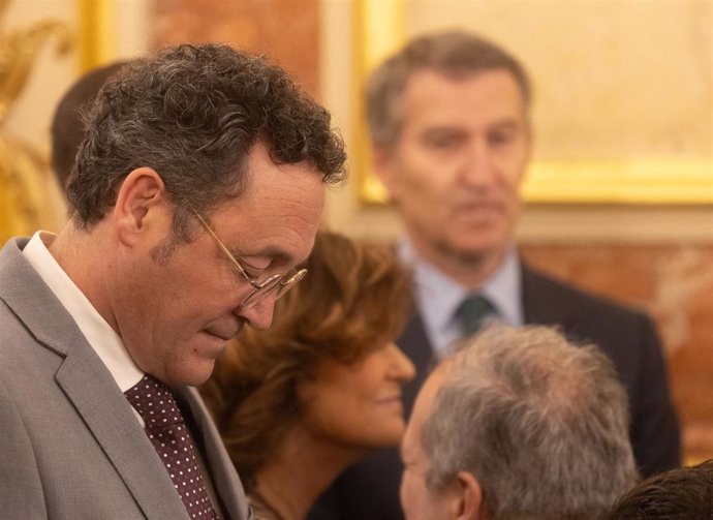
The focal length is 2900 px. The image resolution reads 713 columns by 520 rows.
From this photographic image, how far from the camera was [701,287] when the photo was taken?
10.6 metres

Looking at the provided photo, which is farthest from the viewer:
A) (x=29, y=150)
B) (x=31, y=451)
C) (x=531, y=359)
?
(x=29, y=150)

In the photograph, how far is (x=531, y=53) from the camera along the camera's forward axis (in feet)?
34.8

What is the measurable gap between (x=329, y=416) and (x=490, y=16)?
13.5ft

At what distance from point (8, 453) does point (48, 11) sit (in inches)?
253

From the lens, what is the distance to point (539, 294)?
954 cm

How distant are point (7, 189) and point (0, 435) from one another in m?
4.90

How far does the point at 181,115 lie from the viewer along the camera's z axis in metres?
4.55

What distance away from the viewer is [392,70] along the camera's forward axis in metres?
10.1

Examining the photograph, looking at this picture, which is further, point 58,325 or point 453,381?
point 453,381

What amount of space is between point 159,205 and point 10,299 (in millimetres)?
279

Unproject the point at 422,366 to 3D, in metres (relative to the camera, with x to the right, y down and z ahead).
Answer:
(0.20, 0.33, 8.86)

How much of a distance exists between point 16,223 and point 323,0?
2.01 m

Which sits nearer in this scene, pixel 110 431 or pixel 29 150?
pixel 110 431

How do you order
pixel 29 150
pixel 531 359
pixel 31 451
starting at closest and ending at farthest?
pixel 31 451 → pixel 531 359 → pixel 29 150

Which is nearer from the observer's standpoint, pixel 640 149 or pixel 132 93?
pixel 132 93

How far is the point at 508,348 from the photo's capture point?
577cm

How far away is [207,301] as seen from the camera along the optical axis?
4.64m

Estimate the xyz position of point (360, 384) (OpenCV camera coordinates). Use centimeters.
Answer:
(1, 29, 680)

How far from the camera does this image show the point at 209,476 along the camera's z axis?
17.4ft

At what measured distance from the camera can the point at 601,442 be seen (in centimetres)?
553

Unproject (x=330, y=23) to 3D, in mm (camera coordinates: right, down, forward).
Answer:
(-96, -860, 10523)

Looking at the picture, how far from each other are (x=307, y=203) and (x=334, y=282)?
6.54ft
